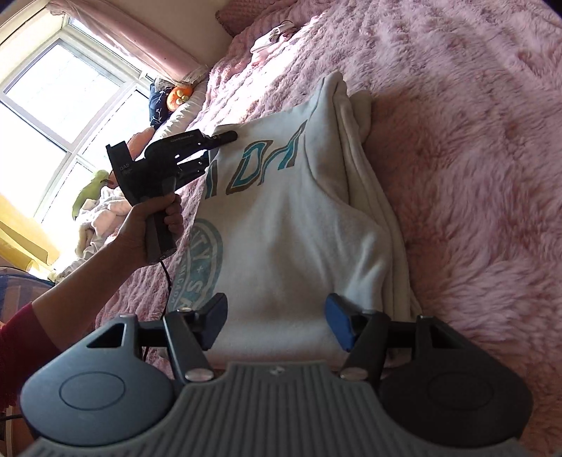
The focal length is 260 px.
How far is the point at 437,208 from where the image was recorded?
129 millimetres

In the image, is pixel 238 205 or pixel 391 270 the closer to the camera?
pixel 391 270

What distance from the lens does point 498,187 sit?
0.101 meters

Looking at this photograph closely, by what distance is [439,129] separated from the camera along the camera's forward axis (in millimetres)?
150

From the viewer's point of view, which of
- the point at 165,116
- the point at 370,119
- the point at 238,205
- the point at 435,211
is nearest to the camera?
the point at 435,211

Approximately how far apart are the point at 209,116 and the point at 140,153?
2.719ft

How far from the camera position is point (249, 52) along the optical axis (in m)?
1.316

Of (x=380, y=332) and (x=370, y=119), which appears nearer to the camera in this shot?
(x=380, y=332)

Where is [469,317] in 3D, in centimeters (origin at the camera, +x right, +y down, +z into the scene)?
(8.5, 3.6, 8.9)

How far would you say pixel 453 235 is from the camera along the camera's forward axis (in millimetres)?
114

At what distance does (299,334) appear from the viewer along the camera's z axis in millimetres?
143

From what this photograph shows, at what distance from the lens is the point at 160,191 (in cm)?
33.3

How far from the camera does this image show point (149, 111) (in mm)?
1610

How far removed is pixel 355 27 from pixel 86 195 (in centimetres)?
153.3

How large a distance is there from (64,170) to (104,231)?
110.7 centimetres

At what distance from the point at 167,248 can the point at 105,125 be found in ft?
7.135

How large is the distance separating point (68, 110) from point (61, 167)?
520mm

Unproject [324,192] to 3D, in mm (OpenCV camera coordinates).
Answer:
(33, -30, 180)

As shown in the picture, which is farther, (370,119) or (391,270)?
(370,119)

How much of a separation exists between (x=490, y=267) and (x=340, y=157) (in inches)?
5.34

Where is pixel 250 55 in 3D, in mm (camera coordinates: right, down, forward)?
(-157, -1082, 1298)

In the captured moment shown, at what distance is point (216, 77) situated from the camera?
4.356 ft

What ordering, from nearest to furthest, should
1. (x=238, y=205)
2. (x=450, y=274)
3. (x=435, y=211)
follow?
(x=450, y=274)
(x=435, y=211)
(x=238, y=205)
